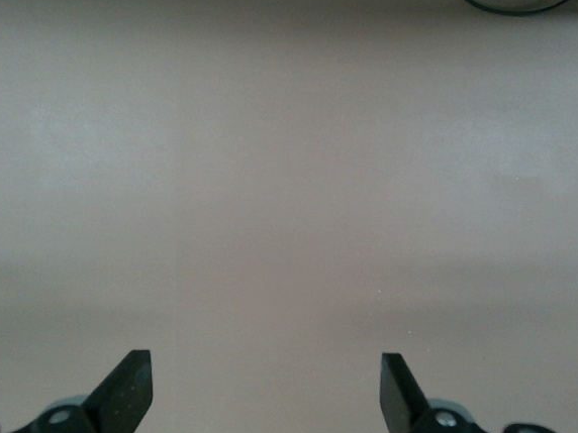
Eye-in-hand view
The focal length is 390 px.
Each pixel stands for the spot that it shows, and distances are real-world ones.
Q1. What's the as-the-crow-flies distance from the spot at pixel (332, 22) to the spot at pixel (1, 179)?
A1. 20.4in

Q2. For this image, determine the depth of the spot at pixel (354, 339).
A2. 23.1in

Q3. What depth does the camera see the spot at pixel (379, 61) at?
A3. 21.6in

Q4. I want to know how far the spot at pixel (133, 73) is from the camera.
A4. 21.5in

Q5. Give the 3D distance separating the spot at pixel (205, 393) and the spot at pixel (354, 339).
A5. 9.4in

